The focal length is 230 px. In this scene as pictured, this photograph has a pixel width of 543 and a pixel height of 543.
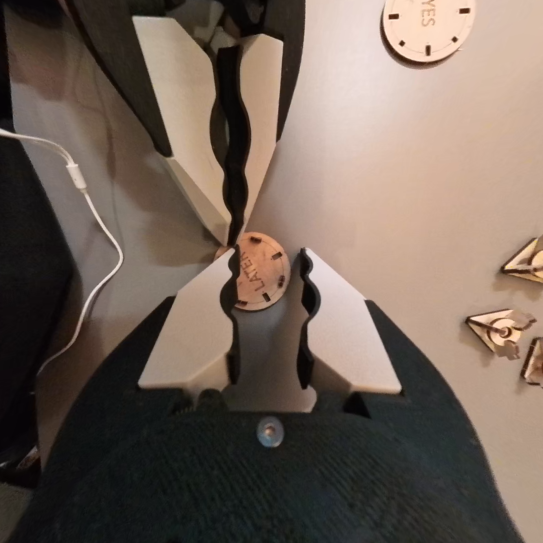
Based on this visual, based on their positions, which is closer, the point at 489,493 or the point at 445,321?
the point at 489,493

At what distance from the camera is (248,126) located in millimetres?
110

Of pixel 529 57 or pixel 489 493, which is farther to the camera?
pixel 529 57

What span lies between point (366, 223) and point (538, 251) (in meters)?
0.102

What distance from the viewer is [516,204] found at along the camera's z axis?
0.486 ft

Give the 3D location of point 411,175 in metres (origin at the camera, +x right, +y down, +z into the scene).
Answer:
(0.090, -0.062, 0.150)

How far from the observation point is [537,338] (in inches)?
6.00

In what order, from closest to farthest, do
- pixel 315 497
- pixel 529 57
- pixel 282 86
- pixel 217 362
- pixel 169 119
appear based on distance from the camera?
pixel 315 497 < pixel 217 362 < pixel 169 119 < pixel 282 86 < pixel 529 57

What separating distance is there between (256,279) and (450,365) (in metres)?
0.144

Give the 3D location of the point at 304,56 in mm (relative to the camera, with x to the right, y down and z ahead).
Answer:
(21, -136, 147)

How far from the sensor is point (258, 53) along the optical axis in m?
0.098

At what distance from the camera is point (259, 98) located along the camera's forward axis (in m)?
0.107

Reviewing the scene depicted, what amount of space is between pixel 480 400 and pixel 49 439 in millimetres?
313

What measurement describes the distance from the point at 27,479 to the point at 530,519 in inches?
17.53

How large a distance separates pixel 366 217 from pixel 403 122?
0.063 m

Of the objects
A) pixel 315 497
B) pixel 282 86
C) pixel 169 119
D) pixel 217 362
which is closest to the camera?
pixel 315 497

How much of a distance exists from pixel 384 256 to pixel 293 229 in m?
0.063

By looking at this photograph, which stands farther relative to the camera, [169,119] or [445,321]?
[445,321]

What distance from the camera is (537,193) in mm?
147

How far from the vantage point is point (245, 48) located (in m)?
0.095

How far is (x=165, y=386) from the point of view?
2.46 inches

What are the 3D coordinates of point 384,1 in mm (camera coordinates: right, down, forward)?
(69, -165, 141)

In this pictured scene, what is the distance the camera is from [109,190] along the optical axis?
15.9 cm
